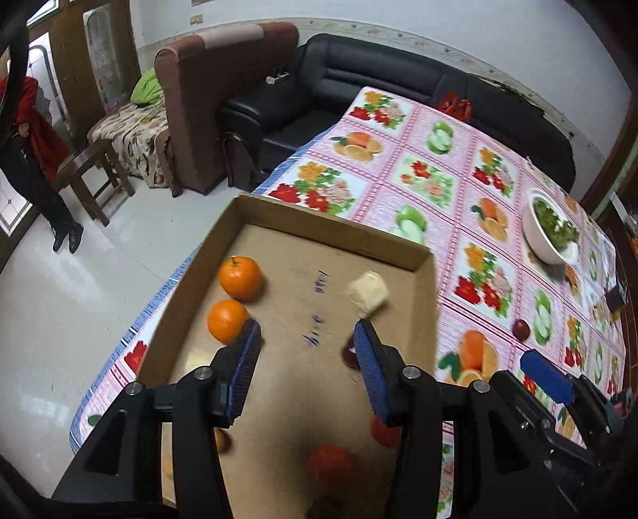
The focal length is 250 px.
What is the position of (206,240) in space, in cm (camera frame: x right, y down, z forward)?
(-8.9, -1.9, 20.4)

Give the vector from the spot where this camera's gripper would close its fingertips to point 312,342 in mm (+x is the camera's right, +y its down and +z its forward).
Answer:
(4, 32, 69)

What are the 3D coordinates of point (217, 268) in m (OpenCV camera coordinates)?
(-0.087, 0.007, 0.229)

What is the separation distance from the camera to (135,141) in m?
1.179

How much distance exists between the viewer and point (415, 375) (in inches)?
2.90

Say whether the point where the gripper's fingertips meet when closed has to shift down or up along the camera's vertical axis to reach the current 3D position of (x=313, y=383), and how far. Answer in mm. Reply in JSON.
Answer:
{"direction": "down", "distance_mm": 63}

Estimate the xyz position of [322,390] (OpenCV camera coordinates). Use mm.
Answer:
(13, 103, 178)

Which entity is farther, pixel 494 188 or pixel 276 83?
pixel 276 83

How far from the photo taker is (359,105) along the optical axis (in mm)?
391

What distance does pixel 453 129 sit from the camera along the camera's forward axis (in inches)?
14.17

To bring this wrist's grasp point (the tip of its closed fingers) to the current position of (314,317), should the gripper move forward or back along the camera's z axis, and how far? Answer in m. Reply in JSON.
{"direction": "forward", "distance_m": 0.081}

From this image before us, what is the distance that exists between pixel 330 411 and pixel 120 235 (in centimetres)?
162.2

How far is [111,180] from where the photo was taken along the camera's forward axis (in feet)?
4.324

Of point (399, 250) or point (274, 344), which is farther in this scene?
point (399, 250)

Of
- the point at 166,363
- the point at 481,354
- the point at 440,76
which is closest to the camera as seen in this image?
the point at 166,363

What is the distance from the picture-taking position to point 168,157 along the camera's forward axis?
1.172 m

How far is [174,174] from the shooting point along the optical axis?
4.223ft

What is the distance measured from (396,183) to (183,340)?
0.323m

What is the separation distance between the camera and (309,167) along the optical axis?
1.073 feet

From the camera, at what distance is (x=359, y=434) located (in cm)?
15.9

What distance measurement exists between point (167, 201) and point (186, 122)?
0.600m

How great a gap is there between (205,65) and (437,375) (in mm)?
1320

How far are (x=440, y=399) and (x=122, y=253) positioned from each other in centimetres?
156.7

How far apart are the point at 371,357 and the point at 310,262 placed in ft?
0.512

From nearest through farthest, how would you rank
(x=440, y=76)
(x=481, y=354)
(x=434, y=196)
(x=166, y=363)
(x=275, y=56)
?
(x=166, y=363)
(x=481, y=354)
(x=434, y=196)
(x=440, y=76)
(x=275, y=56)

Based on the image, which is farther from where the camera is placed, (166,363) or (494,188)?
(494,188)

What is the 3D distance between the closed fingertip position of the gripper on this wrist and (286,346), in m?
0.076
